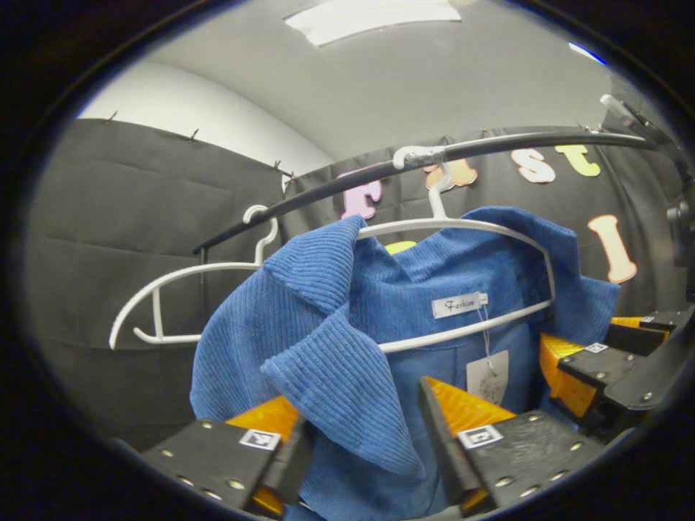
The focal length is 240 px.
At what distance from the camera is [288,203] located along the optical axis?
1.132 feet

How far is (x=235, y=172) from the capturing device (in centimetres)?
114.5

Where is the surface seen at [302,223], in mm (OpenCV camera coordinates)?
(-252, -228, 1247)

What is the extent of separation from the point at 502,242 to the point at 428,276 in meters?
0.089

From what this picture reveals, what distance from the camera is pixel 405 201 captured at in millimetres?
1048

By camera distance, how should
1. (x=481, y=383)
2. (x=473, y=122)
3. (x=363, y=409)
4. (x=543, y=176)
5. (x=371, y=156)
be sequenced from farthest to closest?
(x=473, y=122)
(x=371, y=156)
(x=543, y=176)
(x=481, y=383)
(x=363, y=409)

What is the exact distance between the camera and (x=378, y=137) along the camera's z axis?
98.41 inches

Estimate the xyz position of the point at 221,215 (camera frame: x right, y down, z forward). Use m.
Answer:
(-0.636, -0.251, 1.015)

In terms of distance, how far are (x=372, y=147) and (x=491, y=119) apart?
5.237 feet

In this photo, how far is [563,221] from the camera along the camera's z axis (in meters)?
0.649

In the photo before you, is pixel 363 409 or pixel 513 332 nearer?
pixel 363 409

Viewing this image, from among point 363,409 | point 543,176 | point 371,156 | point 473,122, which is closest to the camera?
point 363,409

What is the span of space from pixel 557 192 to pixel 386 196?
867 mm

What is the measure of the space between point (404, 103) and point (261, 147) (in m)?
1.557

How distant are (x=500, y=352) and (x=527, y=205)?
0.943 metres

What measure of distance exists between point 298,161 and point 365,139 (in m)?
0.945

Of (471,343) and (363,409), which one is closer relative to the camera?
(363,409)

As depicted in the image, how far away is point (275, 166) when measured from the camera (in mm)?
1426

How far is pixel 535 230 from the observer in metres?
0.166

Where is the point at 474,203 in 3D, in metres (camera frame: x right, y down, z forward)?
(0.552, -0.287, 0.876)

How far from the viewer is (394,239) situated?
1.007 metres

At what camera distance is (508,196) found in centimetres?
80.4

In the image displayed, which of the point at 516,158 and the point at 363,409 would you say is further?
the point at 516,158
